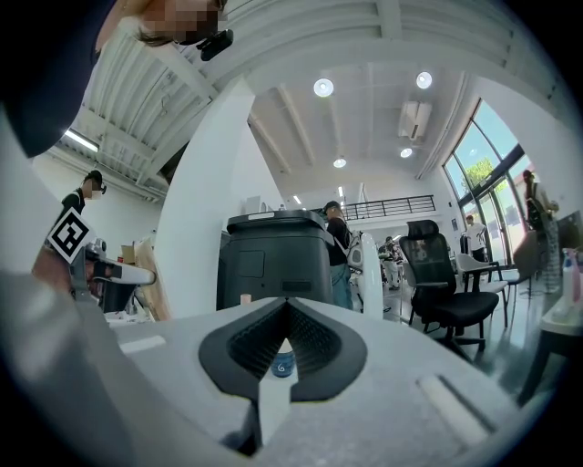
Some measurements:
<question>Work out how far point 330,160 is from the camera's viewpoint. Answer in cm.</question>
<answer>approximately 585.5 cm</answer>
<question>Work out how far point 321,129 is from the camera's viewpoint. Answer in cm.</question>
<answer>approximately 455.6 cm</answer>
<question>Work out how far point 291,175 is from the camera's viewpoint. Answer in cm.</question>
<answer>approximately 680.8 cm</answer>
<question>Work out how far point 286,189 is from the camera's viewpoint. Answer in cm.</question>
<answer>approximately 695.8 cm</answer>
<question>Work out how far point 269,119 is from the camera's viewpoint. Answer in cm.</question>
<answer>approximately 421.5 cm</answer>
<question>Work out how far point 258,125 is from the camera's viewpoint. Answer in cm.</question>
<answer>approximately 421.6 cm</answer>
